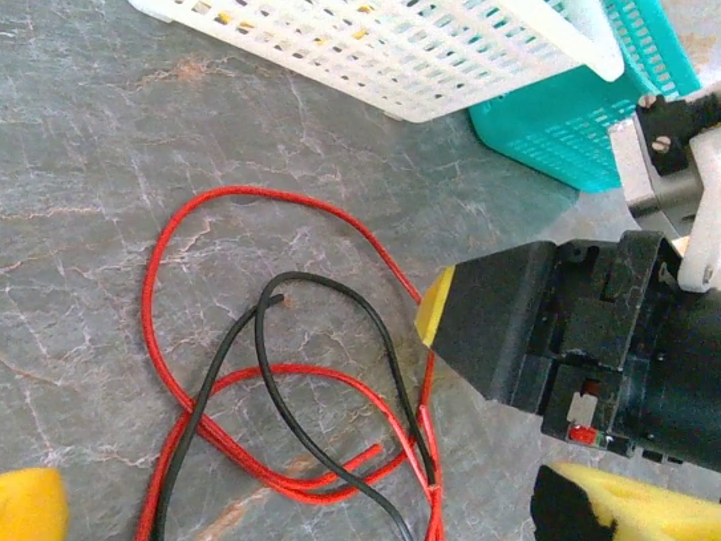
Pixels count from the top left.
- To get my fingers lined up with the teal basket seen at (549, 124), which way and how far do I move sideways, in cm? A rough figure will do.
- The horizontal offset in the image from the tool tip to the teal basket seen at (549, 124) is 16 centimeters right.
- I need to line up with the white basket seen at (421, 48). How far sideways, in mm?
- To line the gripper up with the white basket seen at (421, 48), it needs to move 55 millimeters right.
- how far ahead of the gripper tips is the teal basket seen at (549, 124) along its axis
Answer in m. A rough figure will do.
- Counting only the direction the gripper points, the teal basket seen at (549, 124) is ahead of the jaw tips by 0.29 meters.
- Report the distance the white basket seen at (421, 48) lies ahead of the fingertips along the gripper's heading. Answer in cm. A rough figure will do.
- Counting only the direction the gripper points, the white basket seen at (421, 48) is ahead of the jaw tips by 19 centimeters.
